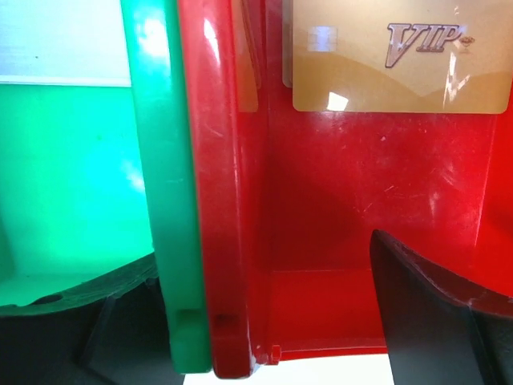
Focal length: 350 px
The range from the camera to the gold-tan card at [392, 55] is 139 millimeters.
To bring the tool in line with the gold-tan card at [392, 55], nudge it right.
